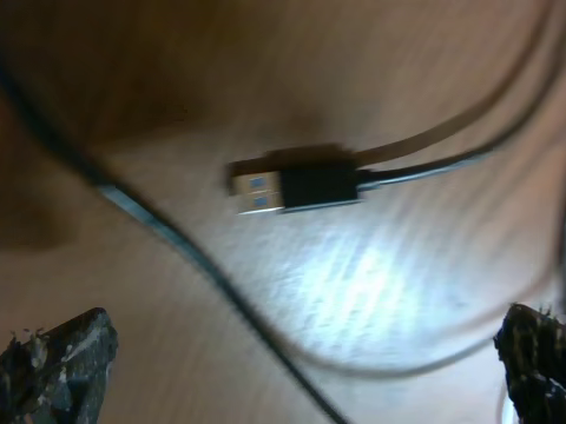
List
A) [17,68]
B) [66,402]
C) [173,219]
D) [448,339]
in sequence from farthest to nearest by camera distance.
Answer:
1. [448,339]
2. [173,219]
3. [17,68]
4. [66,402]

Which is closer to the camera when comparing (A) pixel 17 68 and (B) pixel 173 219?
(A) pixel 17 68

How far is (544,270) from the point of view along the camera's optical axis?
17.1 centimetres

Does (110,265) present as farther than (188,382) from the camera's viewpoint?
No

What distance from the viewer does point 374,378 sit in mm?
167

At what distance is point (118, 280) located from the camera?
4.90 inches

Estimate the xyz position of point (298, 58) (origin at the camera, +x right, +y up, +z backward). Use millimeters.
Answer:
(5, 46, -114)

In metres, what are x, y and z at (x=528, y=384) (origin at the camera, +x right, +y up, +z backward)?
(0.054, -0.038, -0.080)

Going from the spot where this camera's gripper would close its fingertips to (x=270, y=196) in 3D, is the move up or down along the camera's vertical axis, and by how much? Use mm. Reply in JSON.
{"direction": "up", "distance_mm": 40}

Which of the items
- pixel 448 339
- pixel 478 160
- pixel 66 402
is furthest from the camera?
pixel 448 339

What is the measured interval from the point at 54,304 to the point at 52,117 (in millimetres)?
58

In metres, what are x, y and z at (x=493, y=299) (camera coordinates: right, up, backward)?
(0.095, -0.040, -0.168)

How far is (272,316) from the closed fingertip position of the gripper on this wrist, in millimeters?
49

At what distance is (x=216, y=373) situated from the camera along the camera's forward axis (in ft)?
0.48

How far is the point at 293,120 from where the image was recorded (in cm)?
12.0

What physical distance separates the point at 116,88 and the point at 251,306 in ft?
0.27

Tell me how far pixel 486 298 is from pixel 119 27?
173 mm

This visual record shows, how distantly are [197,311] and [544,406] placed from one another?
0.10 meters

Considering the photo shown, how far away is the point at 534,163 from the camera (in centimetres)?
14.9

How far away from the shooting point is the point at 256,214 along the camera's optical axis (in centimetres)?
12.8

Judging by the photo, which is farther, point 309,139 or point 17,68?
point 309,139

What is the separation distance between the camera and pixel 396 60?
0.12 meters

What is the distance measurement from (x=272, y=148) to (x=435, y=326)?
108 mm

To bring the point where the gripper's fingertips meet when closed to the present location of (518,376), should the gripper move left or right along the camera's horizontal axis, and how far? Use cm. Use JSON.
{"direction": "right", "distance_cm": 4.9}

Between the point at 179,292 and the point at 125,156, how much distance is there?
0.05 metres

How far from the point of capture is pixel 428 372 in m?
0.17

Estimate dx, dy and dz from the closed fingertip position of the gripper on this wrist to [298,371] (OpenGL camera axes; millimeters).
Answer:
(2, -30, -60)
